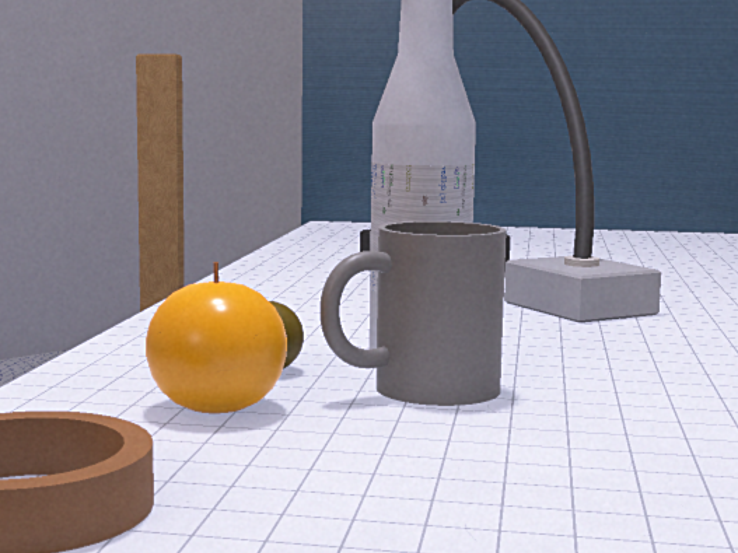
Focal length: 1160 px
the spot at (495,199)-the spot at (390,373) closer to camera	spot at (390,373)
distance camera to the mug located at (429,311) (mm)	578
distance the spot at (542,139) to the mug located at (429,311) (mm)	829
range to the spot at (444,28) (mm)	659
